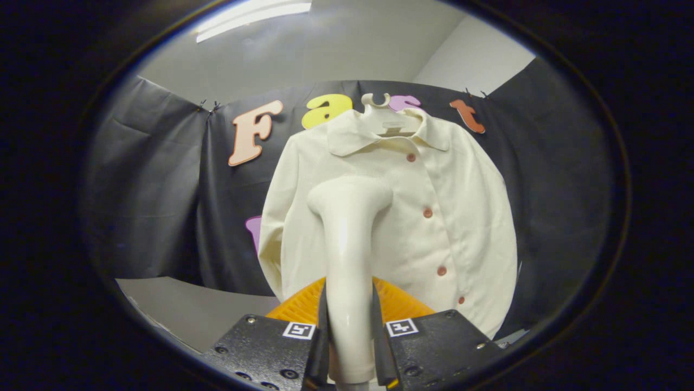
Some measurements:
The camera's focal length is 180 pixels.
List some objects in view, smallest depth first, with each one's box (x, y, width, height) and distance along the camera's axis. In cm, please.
- cream button jacket: [259, 109, 258, 229]; 22.2 cm
- white clothes hanger: [359, 93, 63, 43]; 30.3 cm
- purple letter: [245, 216, 16, 38]; 57.5 cm
- orange letter: [228, 100, 55, 66]; 62.6 cm
- yellow letter: [301, 94, 51, 35]; 67.3 cm
- purple letter: [388, 96, 33, 16]; 71.3 cm
- orange letter: [450, 99, 35, 35]; 72.8 cm

